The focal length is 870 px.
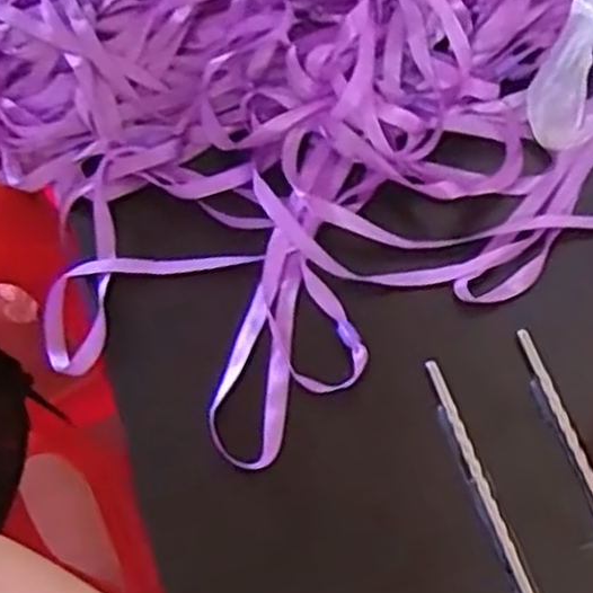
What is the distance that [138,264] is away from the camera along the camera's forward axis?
0.478m

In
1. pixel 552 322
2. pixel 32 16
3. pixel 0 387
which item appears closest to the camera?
pixel 552 322

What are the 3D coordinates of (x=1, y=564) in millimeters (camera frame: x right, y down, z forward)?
(-135, 123, 399)

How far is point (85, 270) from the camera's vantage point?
48.0 centimetres

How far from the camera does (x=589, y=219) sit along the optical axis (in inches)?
18.03

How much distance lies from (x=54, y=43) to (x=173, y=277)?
0.163 metres

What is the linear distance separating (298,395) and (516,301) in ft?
0.403

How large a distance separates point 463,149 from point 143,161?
181 mm

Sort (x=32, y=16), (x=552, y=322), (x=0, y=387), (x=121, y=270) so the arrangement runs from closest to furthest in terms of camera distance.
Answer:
(x=552, y=322) < (x=121, y=270) < (x=32, y=16) < (x=0, y=387)

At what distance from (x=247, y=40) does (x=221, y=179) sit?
0.080 metres

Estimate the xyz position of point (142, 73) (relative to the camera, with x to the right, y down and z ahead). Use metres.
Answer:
(-0.087, -0.127, 0.519)

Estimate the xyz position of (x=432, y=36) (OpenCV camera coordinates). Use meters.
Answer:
(0.078, -0.148, 0.504)

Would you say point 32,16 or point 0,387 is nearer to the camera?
point 32,16

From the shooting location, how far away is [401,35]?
49.8 cm

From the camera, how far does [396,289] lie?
1.493 ft

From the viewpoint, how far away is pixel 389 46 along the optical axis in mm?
497

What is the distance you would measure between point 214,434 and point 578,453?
175 mm

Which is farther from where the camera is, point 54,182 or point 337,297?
point 54,182

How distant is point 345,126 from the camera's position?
49.3 cm

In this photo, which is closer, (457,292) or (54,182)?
(457,292)

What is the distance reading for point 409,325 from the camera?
44.1 centimetres

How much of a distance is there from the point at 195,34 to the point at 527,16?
0.193 meters

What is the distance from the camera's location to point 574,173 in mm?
477
